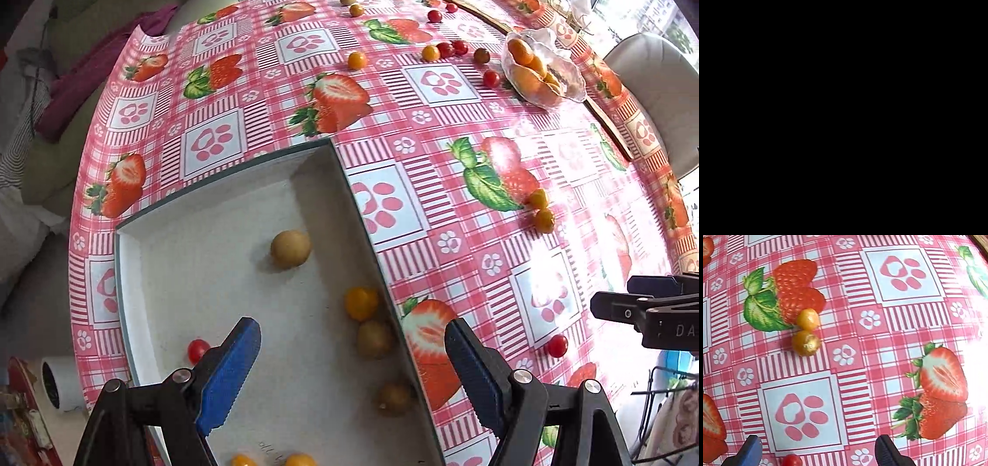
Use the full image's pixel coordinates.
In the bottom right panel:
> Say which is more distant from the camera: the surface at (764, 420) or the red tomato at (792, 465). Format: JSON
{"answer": "surface at (764, 420)"}
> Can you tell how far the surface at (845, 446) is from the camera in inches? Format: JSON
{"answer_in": 6.2}
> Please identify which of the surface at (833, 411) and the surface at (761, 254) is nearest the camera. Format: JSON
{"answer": "surface at (833, 411)"}
